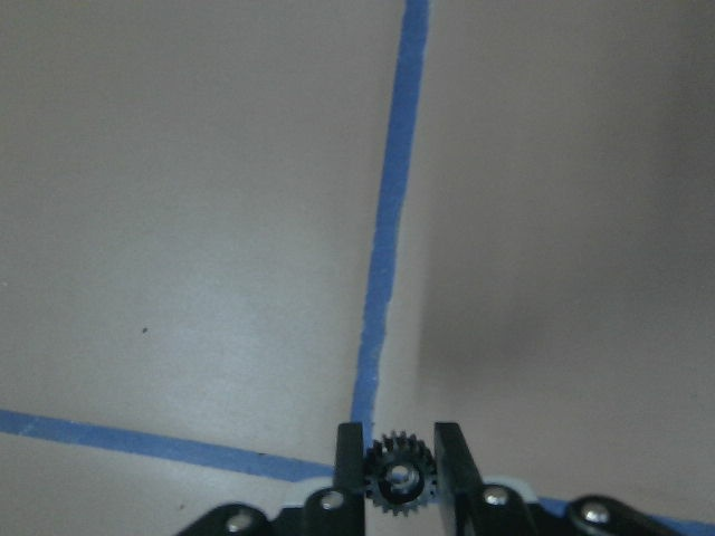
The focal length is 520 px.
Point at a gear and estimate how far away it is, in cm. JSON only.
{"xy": [400, 474], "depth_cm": 15.3}
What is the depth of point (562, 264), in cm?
19.5
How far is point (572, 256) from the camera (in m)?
0.194
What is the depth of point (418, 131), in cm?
19.5
